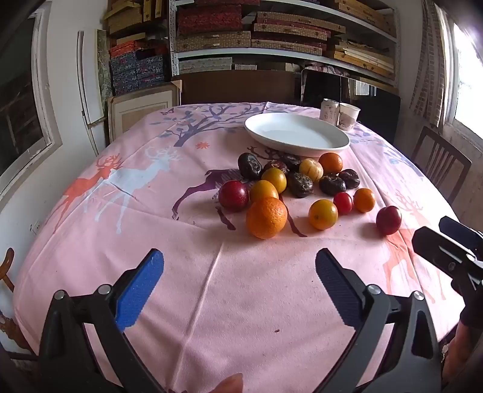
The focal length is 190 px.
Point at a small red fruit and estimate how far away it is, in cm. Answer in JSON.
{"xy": [234, 193], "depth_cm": 22.5}
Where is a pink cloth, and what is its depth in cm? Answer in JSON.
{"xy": [235, 302], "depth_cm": 14.5}
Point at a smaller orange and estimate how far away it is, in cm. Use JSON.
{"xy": [364, 198], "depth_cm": 22.2}
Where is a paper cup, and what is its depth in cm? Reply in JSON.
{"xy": [349, 112], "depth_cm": 47.0}
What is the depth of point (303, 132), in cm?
45.5
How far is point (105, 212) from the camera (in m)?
0.229
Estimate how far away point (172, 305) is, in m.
0.140
